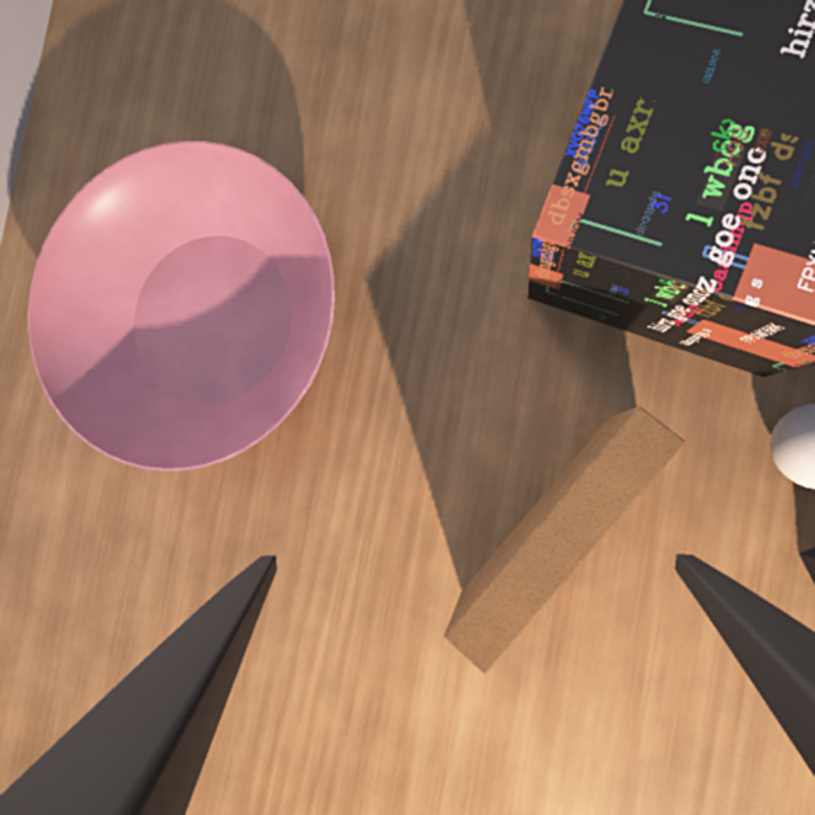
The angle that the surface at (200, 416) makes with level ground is 37 deg.
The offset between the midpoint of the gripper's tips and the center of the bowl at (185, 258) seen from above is 19.3 centimeters.
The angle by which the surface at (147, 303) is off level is 0 deg.
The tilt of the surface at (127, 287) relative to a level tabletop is 36 deg.
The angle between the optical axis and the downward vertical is 11 deg.
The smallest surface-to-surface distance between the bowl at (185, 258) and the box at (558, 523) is 12.1 centimeters.
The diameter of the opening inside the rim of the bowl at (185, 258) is 17.2 centimeters.
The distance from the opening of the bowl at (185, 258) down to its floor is 3.9 centimeters.
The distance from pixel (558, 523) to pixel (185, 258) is 26.2 centimeters.
